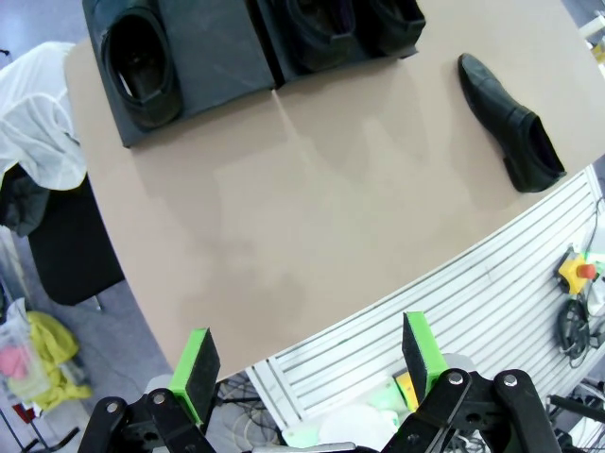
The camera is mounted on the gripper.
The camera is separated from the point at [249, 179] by 18.5 in.
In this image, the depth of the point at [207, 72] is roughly 15.6 in.
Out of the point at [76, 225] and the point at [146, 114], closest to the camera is the point at [146, 114].
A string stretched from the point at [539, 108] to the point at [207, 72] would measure 24.8 in.
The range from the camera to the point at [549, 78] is 22.3 in.
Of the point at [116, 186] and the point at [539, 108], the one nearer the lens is the point at [116, 186].
